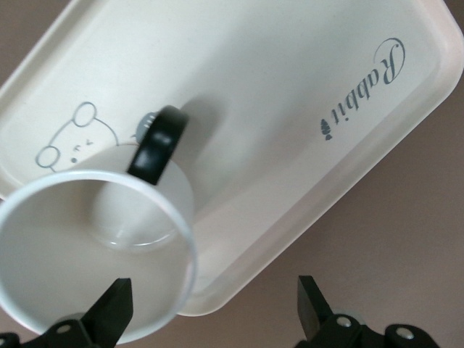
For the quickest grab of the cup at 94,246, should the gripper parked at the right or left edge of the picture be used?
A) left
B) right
A)
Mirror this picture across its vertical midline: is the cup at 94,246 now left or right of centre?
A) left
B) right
B)
